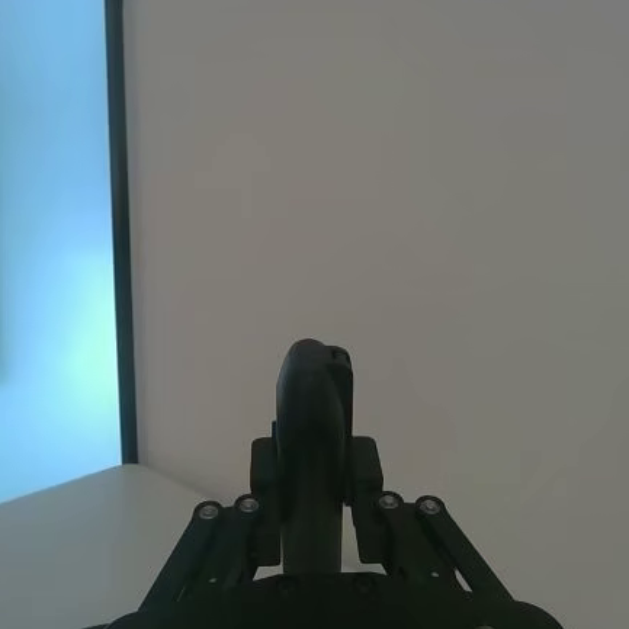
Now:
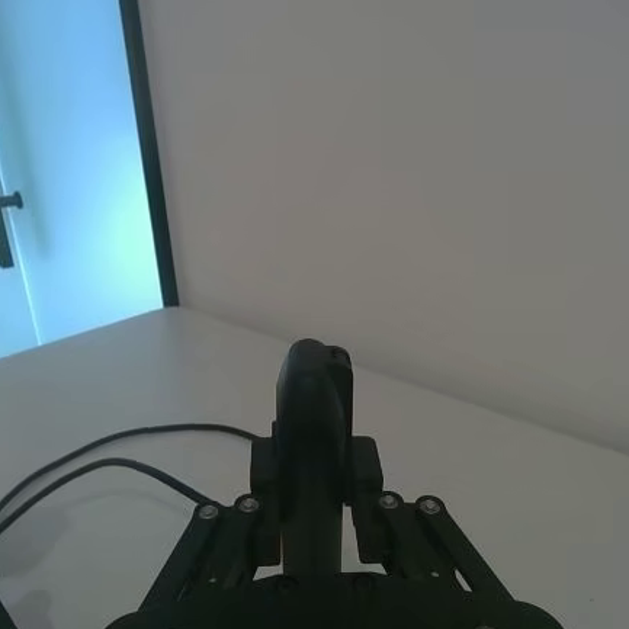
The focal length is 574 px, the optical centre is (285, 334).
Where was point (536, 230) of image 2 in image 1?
[487, 442]
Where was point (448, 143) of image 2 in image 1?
[407, 353]
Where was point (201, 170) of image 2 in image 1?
[173, 336]
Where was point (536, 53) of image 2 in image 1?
[485, 293]
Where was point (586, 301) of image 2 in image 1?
[532, 513]
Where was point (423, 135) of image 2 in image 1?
[385, 343]
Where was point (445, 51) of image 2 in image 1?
[406, 277]
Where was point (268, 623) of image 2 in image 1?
on the gripper
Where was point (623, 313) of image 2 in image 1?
[566, 528]
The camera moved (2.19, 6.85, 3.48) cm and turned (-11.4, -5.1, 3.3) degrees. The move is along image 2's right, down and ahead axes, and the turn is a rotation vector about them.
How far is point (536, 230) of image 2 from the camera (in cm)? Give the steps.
Match in image 1: (487, 442)
Lens distortion: small
With the camera's turn undone = (487, 442) rotated by (11.4, 5.1, -3.3) degrees = (546, 315)
Disparity in y = 315 − 230 = 85 px
Pixels from centre = 315 − 334 = -19 px
Depth = (focal length × move down − pixels from centre × move ahead) / disparity = (574 × 6.85 − (-19) × 3.48) / 85 = (3931.9 − (-66.12)) / 85 = 3998.02 / 85 = 47.0 cm
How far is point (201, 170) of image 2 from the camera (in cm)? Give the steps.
Match in image 1: (173, 336)
Lens distortion: small
With the camera's turn undone = (173, 336) rotated by (11.4, 5.1, -3.3) degrees = (221, 226)
Disparity in y = 226 − 170 = 56 px
Pixels from centre = 226 − 334 = -108 px
Depth = (focal length × move down − pixels from centre × move ahead) / disparity = (574 × 6.85 − (-108) × 3.48) / 56 = (3931.9 − (-375.84)) / 56 = 4307.74 / 56 = 76.9 cm
